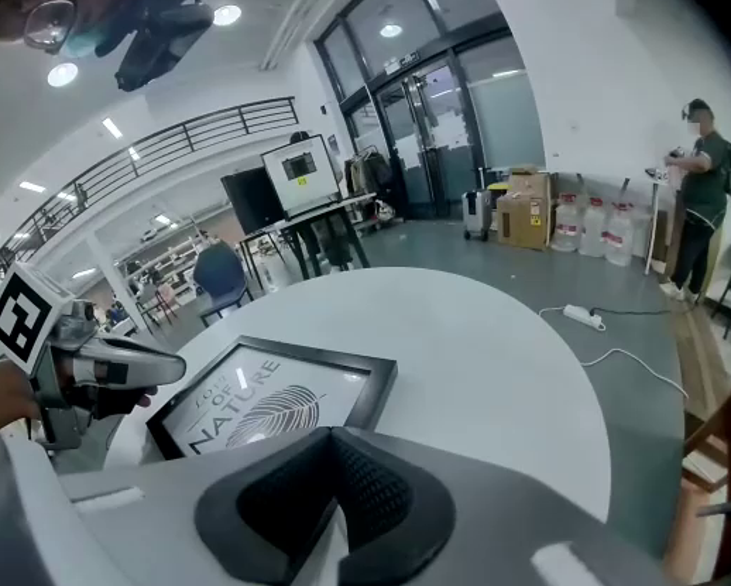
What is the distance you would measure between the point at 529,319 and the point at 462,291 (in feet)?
0.295

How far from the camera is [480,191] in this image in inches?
85.59

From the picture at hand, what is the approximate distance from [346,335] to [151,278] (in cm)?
517.2

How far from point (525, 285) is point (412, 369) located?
5.599 feet

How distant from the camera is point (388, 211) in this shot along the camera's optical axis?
3.910 meters

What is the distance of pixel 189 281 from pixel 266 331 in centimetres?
537.3

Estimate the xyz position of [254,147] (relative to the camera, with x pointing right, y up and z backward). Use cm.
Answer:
(-224.2, 323.1, -383.4)

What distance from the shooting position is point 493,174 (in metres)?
2.730

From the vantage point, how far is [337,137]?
13.299 ft

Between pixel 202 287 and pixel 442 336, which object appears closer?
pixel 442 336

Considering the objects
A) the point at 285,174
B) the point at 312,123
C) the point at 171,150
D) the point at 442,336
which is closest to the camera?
the point at 442,336

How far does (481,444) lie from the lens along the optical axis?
0.389 ft

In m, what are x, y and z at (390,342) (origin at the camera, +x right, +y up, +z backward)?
(0.027, -0.053, -0.227)

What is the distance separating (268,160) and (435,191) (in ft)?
10.141

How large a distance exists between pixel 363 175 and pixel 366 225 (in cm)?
89.3

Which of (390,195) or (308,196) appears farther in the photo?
(390,195)

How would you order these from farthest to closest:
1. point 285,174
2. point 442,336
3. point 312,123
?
point 312,123
point 285,174
point 442,336

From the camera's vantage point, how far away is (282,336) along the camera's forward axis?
0.272m

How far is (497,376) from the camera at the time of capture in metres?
0.160

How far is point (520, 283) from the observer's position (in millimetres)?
1500

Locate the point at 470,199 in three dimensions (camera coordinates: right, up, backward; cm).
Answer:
(116.0, 102.6, -222.5)

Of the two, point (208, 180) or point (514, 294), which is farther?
point (208, 180)

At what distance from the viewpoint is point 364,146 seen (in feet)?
13.382
